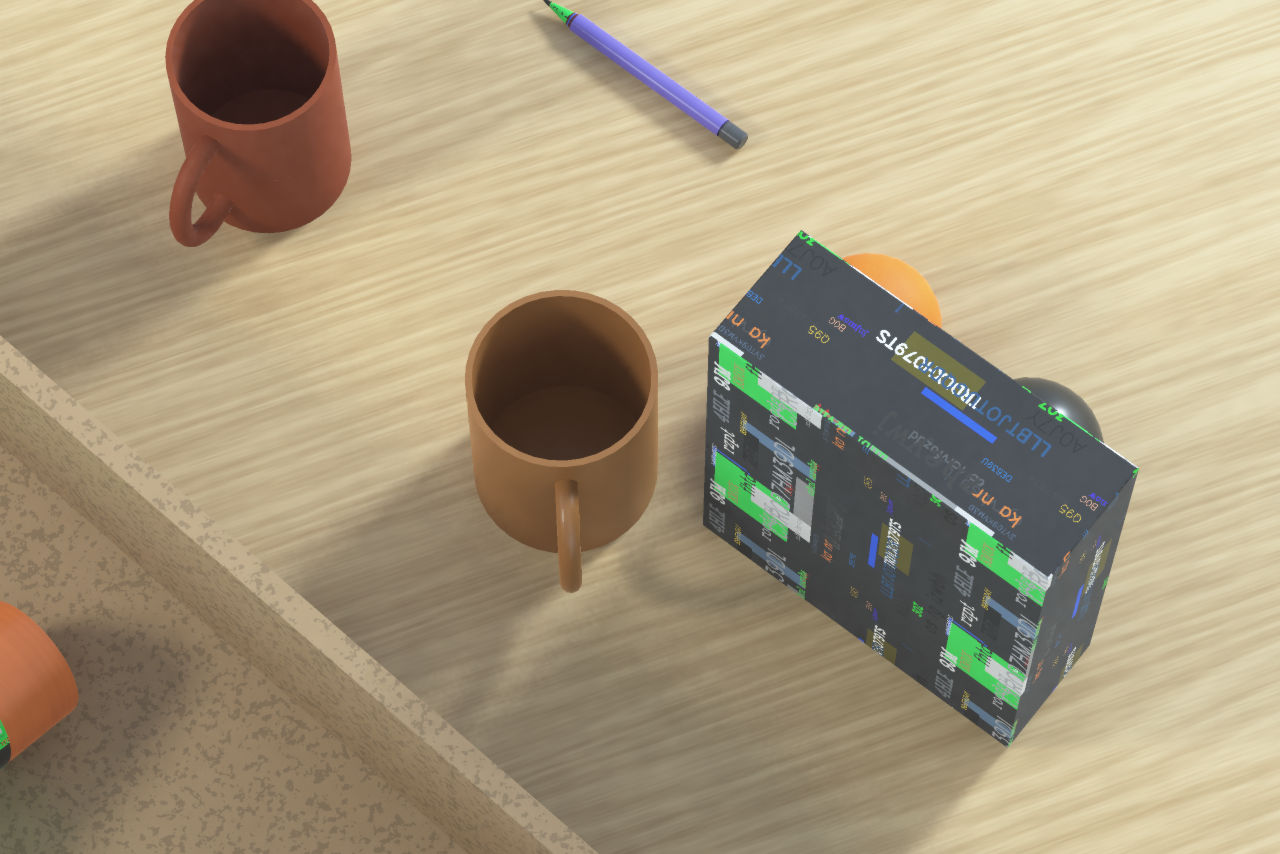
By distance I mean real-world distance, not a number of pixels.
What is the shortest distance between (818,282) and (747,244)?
240mm

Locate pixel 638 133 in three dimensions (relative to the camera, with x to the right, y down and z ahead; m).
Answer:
(-0.001, -0.138, 1.989)

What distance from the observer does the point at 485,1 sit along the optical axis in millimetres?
2016

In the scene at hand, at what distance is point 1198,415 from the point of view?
1932 millimetres

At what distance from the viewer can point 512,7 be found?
201.5 cm

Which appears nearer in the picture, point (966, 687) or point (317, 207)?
point (966, 687)

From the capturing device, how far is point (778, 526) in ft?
6.048

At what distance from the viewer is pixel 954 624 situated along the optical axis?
1.791 meters

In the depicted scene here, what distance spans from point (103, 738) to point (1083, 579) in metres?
0.442

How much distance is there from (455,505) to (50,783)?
0.723 feet

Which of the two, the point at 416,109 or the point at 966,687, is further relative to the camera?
the point at 416,109

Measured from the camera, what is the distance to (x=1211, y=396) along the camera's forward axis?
76.20 inches

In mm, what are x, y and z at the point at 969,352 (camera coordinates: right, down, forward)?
(134, -30, 1716)

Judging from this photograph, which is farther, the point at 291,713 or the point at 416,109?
the point at 416,109

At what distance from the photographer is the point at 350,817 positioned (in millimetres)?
1855

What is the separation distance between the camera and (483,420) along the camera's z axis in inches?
71.68

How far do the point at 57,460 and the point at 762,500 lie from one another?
0.311 meters
